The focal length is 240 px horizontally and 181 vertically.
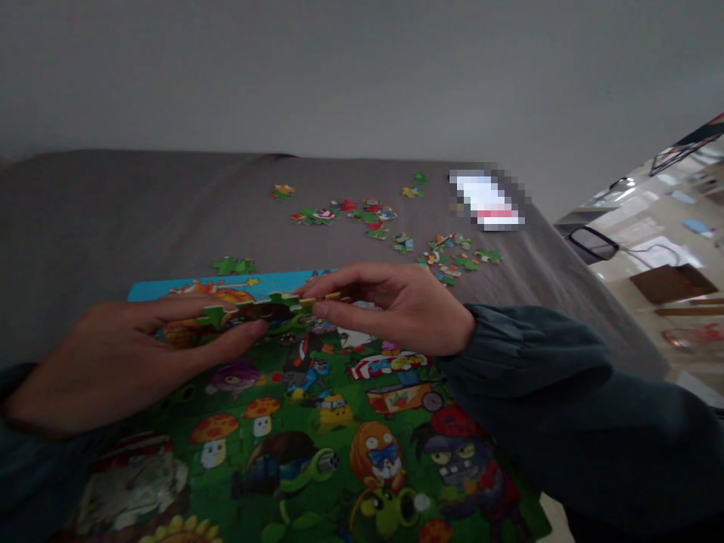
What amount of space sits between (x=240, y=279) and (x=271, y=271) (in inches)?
1.26

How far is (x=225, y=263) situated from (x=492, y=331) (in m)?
0.262

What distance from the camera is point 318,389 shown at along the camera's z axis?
7.96 inches

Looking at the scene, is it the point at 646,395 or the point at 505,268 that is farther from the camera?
the point at 505,268

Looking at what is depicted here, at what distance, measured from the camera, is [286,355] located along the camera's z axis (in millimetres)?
215

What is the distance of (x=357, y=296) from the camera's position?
20.8cm

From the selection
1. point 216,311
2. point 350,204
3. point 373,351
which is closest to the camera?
point 216,311

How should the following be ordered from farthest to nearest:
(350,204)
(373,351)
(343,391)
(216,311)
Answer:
(350,204)
(373,351)
(343,391)
(216,311)

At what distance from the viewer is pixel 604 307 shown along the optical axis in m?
0.299

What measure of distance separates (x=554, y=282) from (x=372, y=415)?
0.311 meters

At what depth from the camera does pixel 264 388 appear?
19.8cm

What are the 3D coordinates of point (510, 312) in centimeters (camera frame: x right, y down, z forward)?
(11.7, 4.3, 18.2)

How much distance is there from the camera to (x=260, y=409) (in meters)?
0.188

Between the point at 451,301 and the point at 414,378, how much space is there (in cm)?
11.9

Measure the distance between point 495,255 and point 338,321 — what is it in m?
0.272

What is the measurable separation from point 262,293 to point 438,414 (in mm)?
214

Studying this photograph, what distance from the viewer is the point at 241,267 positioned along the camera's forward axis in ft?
0.873

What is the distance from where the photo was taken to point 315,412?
192 mm

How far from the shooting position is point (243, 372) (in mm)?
203

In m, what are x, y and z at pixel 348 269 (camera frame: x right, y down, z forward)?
(-0.009, -0.002, 0.161)

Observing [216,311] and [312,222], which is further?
[312,222]

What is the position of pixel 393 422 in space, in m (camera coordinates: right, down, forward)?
(0.026, 0.163, 0.194)

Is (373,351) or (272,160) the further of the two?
(272,160)
